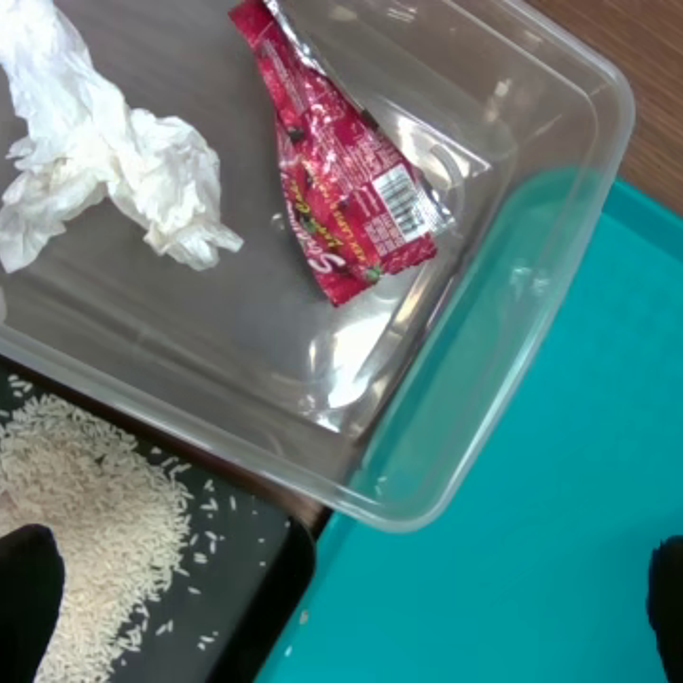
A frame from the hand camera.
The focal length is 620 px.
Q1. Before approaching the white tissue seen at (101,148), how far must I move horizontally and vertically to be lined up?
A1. Needs 10.1cm left and 3.5cm up to point at the white tissue seen at (101,148).

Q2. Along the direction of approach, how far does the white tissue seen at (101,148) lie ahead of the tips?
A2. Roughly 18.0cm ahead of the tips.

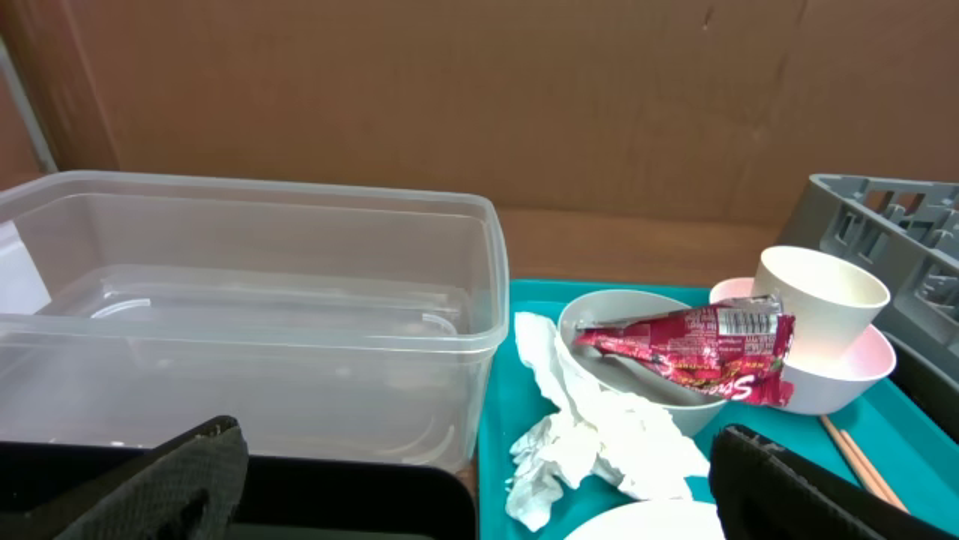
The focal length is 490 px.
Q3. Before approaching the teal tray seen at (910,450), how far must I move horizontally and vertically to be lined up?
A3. Needs 28.1cm right and 17.1cm down to point at the teal tray.

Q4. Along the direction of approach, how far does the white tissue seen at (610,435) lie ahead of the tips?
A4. Roughly 12.5cm ahead of the tips.

